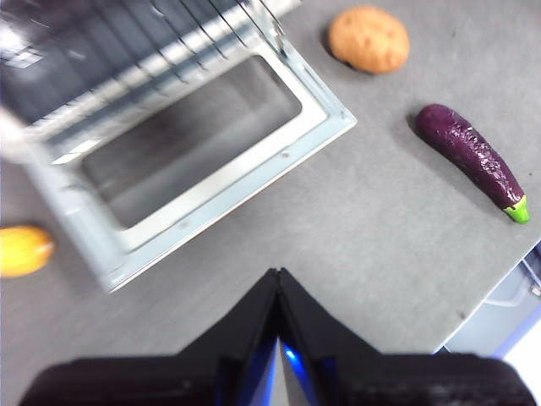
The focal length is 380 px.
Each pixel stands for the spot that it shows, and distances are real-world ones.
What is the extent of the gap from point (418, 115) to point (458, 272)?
0.601 ft

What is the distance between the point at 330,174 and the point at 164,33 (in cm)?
22.8

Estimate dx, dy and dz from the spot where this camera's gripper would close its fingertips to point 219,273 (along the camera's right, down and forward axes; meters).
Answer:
(-0.062, 0.044, 0.282)

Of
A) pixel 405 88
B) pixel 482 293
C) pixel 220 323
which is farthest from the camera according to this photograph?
pixel 405 88

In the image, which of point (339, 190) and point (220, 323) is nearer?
point (220, 323)

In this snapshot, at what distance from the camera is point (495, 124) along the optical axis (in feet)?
1.54

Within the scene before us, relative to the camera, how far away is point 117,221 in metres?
0.41

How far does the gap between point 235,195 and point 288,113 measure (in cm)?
13.6

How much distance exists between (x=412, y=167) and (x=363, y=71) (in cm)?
13.2

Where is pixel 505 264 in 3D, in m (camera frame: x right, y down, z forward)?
(0.256, 0.068, 0.431)

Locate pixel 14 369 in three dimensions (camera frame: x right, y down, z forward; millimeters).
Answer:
(-253, 160, 370)

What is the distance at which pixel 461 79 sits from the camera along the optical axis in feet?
1.57

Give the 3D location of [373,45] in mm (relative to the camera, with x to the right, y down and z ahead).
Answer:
(105, -172, 419)

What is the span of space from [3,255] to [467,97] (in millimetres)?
530

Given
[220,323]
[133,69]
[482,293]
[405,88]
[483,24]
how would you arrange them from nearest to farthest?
[220,323] → [133,69] → [482,293] → [405,88] → [483,24]

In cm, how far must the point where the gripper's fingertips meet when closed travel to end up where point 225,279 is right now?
29.1

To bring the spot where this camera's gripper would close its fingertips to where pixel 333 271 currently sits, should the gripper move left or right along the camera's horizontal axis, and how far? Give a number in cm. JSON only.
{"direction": "right", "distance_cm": 6.0}

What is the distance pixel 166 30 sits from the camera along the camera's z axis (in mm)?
384

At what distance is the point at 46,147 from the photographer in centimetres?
37.8

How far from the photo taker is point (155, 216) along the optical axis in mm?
365

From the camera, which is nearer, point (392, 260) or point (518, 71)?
point (392, 260)

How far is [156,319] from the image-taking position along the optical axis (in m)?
0.39

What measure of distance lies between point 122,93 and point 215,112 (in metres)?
0.10

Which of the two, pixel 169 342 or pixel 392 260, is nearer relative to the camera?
pixel 169 342

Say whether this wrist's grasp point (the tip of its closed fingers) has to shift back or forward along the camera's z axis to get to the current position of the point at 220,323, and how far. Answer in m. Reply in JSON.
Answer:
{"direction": "back", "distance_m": 0.031}

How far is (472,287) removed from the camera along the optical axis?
422 mm

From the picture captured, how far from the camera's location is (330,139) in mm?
394
